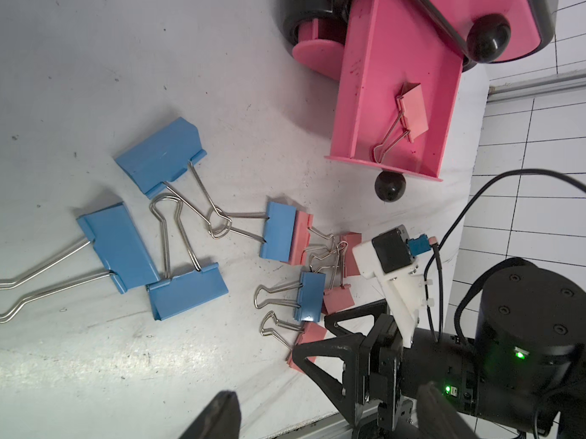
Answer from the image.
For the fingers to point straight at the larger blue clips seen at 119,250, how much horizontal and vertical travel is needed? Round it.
Left 12 centimeters; up 0 centimeters.
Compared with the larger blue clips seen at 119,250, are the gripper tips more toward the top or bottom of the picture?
Bottom.
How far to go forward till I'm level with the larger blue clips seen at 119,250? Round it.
Around 9 centimeters.
